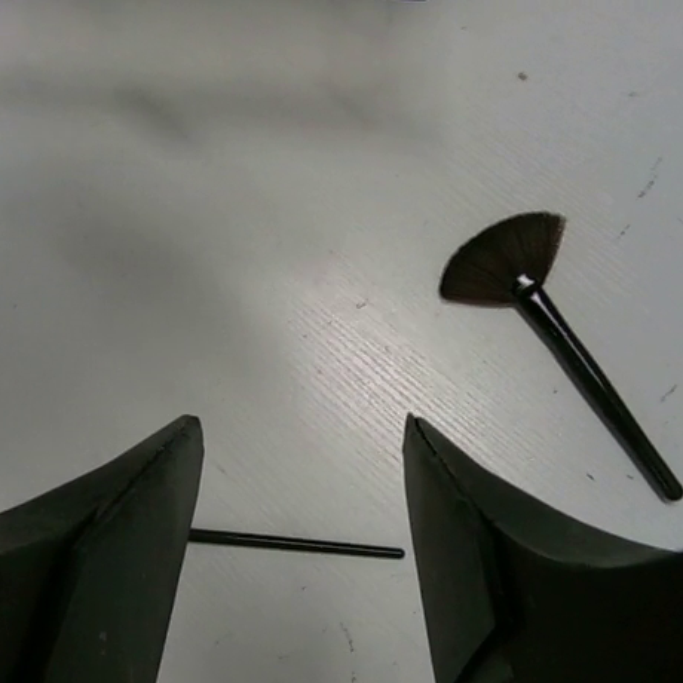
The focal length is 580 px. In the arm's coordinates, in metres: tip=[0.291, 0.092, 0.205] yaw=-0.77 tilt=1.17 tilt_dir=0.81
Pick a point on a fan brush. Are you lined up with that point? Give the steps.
Fan brush: pixel (505, 260)
Where the gripper would land if lowered straight down: (325, 488)
Error right in the picture ≈ 0.107 m
Error up in the picture ≈ 0.132 m
Picture right, in the arm's axes = (cos(yaw), sin(yaw)) = (cos(-0.77), sin(-0.77)) = (0.718, -0.696)
Picture up, in the arm's axes = (-sin(yaw), cos(yaw)) = (0.696, 0.718)
Move = error right · picture right + error up · picture up = 0.107 · (0.718, -0.696) + 0.132 · (0.696, 0.718) = (0.169, 0.020) m
Target = tip + move = (0.291, 0.092) + (0.169, 0.020) = (0.460, 0.112) m
Distance to move = √(0.169² + 0.020²) = 0.170 m
Lined up (within 0.02 m)? 0.170 ≥ 0.02, so no
